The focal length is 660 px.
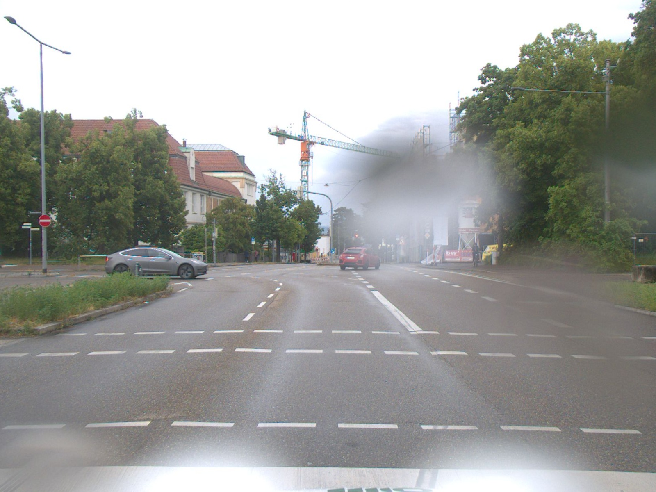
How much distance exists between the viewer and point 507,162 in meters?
40.1

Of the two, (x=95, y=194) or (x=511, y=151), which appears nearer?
(x=511, y=151)

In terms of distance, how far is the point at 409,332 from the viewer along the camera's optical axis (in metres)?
11.7

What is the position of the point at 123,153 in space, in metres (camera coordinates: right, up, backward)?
(-16.75, 7.21, -54.56)

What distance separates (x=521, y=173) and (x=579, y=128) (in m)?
4.11

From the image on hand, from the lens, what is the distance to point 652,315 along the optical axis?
15.7 meters

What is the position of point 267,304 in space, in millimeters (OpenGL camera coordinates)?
(-1528, -1432, -16903)

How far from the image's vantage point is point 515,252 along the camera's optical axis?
158 feet

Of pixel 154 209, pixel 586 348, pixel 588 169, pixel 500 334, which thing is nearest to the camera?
pixel 586 348

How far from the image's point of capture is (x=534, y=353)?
9.52 metres

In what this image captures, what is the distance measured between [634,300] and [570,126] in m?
23.2

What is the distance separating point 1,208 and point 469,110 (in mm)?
35866

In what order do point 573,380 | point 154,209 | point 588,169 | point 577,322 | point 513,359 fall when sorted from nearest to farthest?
point 573,380 → point 513,359 → point 577,322 → point 588,169 → point 154,209

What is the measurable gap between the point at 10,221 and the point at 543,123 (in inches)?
1562

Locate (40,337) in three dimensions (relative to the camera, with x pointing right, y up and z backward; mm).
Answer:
(-4949, -1508, -11561)

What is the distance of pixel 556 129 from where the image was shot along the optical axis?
128 feet

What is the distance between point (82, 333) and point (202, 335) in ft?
7.83

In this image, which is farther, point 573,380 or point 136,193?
point 136,193

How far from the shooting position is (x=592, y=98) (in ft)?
134

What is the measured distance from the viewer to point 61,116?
203 ft

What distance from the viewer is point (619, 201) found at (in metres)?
42.6

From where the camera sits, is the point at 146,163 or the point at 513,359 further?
the point at 146,163

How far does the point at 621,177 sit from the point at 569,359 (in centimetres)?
3248
